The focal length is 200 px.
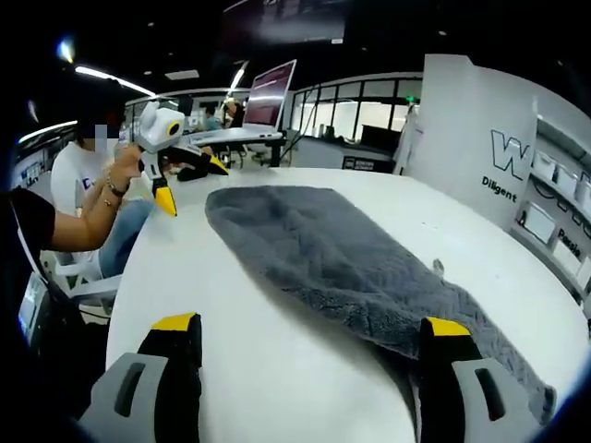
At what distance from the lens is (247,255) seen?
22.9 cm

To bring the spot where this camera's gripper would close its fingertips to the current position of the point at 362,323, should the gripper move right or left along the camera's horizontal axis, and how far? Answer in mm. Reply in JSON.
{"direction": "right", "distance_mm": 32}

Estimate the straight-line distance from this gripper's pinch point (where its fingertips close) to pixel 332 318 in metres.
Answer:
0.03

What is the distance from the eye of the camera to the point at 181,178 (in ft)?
1.52

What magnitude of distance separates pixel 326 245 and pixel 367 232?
93 millimetres

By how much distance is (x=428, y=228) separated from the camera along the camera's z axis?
1.301 ft

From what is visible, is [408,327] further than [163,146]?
No

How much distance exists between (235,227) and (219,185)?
23.8 centimetres

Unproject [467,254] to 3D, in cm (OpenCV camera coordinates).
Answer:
(34.9, 5.3, 31.4)

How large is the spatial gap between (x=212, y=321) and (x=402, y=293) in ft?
0.67

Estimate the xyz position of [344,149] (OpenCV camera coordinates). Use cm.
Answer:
(45.0, -94.0, 211.9)

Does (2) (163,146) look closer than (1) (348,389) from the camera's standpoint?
No

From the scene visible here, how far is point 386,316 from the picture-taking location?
13.2 cm

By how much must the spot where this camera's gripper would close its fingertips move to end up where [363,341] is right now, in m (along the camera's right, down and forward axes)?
(0.041, 0.048, 0.026)

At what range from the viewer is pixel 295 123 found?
18.486 ft

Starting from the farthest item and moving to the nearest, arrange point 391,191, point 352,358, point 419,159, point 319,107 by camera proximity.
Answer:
1. point 319,107
2. point 419,159
3. point 391,191
4. point 352,358

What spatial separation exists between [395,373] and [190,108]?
4140mm

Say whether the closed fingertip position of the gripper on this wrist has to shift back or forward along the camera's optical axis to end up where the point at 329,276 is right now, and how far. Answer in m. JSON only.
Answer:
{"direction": "forward", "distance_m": 0.086}

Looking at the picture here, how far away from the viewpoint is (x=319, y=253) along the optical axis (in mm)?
250

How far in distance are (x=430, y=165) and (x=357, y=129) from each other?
2.44 m

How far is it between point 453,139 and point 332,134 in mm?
1682

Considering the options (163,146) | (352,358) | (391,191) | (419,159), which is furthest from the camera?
(419,159)

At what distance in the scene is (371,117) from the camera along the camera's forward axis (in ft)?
11.77

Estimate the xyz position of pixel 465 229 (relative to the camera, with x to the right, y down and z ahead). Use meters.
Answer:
(0.480, -0.001, 0.445)

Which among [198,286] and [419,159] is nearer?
[198,286]

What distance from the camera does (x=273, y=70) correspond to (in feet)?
1.63

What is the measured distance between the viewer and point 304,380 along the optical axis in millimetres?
118
